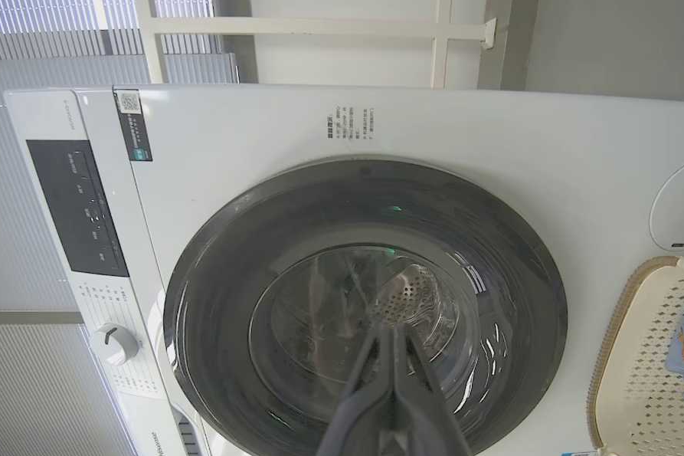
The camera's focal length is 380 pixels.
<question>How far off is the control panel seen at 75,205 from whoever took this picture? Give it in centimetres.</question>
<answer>39</answer>
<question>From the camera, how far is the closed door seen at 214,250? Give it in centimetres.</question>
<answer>38</answer>
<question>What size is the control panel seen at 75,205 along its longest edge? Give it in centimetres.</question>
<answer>15</answer>
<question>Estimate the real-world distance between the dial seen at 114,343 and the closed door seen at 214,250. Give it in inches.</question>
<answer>8</answer>
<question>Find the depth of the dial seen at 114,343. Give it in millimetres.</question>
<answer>448</answer>
